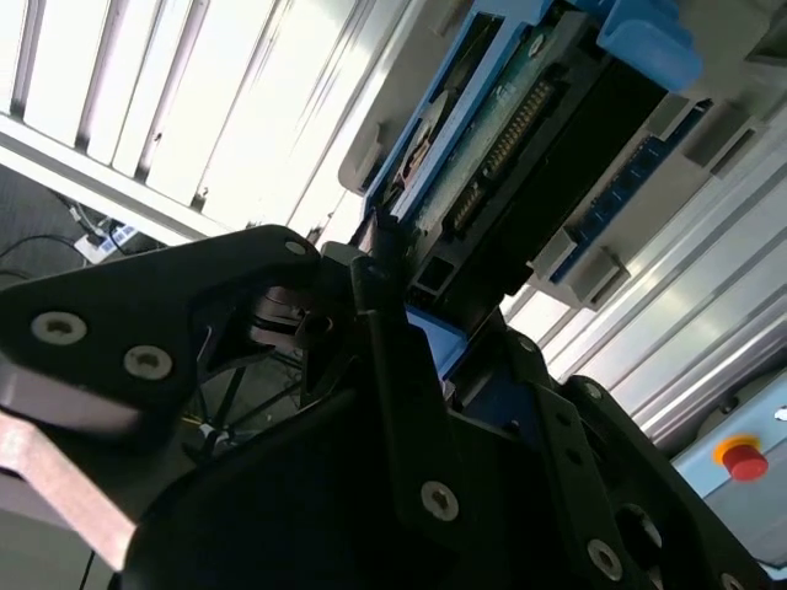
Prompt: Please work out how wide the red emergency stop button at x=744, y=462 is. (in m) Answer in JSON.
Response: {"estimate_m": 0.027}

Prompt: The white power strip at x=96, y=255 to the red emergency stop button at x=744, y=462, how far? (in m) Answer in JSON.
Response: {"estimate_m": 1.414}

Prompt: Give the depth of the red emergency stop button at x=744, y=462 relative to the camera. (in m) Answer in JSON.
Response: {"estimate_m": 0.380}

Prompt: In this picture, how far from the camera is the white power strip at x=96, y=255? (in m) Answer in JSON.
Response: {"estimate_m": 1.285}

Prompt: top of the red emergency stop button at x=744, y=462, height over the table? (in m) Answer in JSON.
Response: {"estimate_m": 0.059}

